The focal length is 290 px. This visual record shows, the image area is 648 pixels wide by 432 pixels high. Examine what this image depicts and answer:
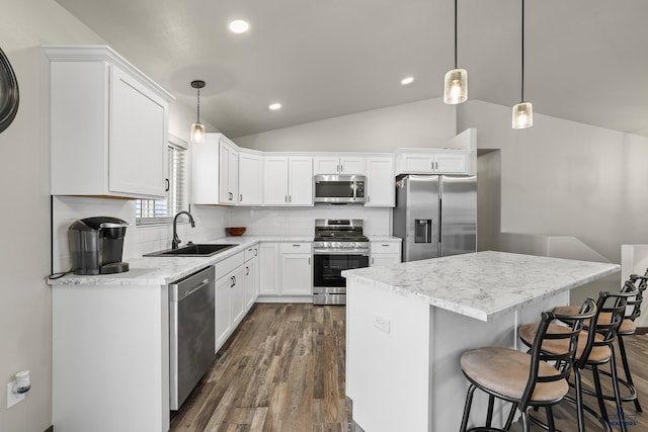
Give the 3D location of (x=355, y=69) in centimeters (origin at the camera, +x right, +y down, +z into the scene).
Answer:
(36, -166, 324)

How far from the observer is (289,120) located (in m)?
4.48

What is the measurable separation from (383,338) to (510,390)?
1.87ft

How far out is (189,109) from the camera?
3.38 m

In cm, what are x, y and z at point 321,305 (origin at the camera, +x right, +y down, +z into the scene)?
(-4, 126, 404)

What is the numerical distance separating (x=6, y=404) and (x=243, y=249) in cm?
208

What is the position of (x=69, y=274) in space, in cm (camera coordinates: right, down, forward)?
(-148, 34, 167)

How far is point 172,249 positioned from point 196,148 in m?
1.29

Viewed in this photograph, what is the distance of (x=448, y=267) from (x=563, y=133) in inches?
195

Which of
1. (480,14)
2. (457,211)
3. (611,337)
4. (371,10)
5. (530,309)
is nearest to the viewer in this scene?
(611,337)

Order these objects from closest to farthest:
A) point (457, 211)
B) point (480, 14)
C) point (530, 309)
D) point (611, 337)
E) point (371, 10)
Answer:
point (611, 337) < point (530, 309) < point (371, 10) < point (480, 14) < point (457, 211)

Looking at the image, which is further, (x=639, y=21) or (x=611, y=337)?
(x=639, y=21)

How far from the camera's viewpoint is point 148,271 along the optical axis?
5.84 feet

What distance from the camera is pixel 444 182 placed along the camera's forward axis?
12.9ft

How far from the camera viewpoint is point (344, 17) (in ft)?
7.60

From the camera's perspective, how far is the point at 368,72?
3.39 meters

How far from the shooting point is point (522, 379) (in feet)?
3.87

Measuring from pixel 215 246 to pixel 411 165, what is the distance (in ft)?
9.21

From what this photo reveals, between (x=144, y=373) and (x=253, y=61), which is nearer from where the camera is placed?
(x=144, y=373)

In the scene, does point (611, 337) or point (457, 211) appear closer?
point (611, 337)

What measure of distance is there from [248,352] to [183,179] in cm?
206

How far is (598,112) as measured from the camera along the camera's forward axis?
444 centimetres

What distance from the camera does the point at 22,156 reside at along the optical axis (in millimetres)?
1467
